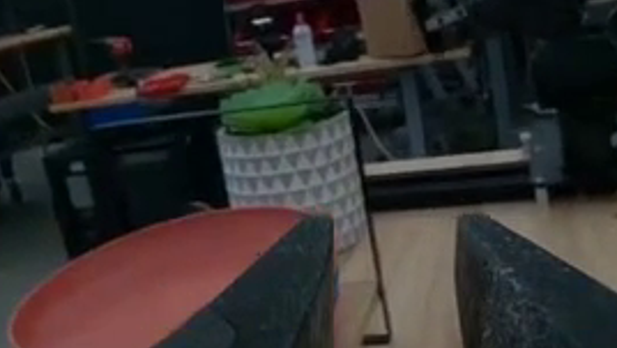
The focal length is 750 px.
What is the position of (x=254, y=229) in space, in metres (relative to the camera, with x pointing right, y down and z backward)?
(-0.037, 0.038, -0.524)

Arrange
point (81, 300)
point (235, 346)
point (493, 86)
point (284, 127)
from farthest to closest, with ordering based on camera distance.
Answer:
point (493, 86)
point (284, 127)
point (81, 300)
point (235, 346)

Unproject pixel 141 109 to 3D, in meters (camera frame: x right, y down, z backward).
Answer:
(-0.657, -0.258, -2.970)

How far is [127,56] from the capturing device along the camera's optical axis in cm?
331.1

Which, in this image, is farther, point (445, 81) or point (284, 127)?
point (445, 81)

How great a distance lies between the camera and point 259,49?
10.686 ft

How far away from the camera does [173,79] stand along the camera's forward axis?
3023mm

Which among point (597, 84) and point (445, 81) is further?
point (445, 81)

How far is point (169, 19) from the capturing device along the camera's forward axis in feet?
13.989

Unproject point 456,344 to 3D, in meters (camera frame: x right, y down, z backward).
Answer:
(0.098, 0.111, -0.494)

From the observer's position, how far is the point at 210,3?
418.7 centimetres

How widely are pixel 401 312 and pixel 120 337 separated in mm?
203

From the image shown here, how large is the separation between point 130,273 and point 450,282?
243 mm

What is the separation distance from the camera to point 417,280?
0.599 m

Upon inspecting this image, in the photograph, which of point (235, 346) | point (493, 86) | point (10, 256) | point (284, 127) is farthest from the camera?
point (10, 256)

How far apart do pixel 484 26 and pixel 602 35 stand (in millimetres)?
162

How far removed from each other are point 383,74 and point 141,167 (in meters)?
0.924

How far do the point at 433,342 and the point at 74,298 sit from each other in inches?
9.20

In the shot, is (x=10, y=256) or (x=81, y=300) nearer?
(x=81, y=300)

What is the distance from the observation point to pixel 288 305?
0.077 meters

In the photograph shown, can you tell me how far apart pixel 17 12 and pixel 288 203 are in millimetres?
4462

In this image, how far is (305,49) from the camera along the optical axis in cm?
286.1

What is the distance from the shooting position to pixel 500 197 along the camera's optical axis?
2.464 ft
